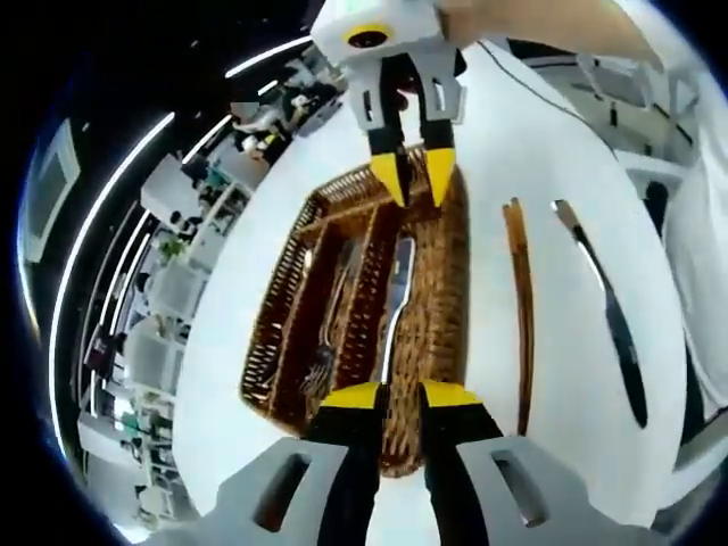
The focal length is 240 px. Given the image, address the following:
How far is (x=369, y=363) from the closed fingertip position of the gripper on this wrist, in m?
0.096

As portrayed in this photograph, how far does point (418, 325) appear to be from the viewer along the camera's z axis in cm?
21.2

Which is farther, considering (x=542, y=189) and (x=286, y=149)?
(x=286, y=149)

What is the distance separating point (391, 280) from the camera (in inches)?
9.94

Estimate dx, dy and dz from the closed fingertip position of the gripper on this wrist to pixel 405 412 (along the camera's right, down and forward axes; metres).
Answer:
(0.015, 0.058, 0.054)

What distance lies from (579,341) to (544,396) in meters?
0.049

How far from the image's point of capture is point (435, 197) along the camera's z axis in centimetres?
17.1

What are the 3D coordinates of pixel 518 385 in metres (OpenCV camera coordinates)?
(0.094, 0.076, 0.148)

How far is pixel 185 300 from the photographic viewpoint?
1392mm

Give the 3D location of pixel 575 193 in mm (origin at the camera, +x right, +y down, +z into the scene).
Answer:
(192, -91, 185)

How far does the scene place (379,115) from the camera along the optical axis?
0.487ft

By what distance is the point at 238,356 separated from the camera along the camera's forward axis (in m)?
0.364

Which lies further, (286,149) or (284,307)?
(286,149)

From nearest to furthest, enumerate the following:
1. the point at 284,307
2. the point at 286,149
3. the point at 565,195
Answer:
the point at 565,195, the point at 284,307, the point at 286,149

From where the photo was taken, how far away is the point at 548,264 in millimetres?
176

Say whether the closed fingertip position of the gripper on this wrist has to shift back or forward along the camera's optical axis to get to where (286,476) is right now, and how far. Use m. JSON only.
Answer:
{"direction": "back", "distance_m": 0.078}

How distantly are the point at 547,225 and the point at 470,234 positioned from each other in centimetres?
8.1

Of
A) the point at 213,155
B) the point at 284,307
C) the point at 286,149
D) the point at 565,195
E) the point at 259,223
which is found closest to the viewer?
the point at 565,195

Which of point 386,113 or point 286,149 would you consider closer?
point 386,113

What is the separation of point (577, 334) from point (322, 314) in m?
0.263

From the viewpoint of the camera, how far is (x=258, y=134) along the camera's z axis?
40.03 inches

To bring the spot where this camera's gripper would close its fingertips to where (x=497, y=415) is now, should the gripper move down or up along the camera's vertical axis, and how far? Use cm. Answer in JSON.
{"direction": "down", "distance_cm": 4.8}

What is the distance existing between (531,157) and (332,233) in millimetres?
278

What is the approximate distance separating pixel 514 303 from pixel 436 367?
0.289 ft

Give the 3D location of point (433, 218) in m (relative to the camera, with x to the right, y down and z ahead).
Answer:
(0.048, -0.070, 0.259)

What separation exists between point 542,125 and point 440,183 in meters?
0.259

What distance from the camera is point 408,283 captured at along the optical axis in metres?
0.239
